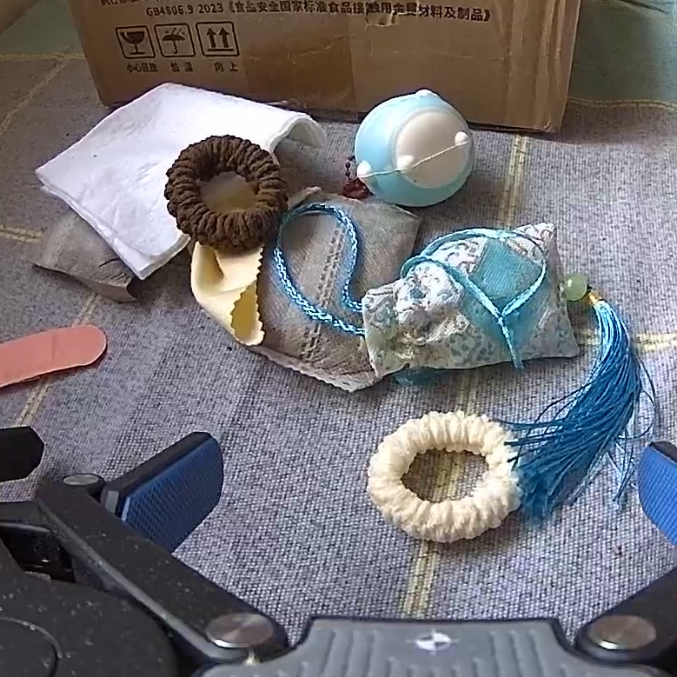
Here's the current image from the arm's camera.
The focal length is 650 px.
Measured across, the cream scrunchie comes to forty-one millimetres.
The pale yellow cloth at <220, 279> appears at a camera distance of two hundred twenty millimetres.
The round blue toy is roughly forty-five millimetres across.
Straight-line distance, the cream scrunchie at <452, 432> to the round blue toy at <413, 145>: one hundred seven millimetres.
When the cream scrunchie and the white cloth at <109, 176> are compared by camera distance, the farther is the white cloth.
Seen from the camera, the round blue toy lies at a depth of two hundred thirty-six millimetres.
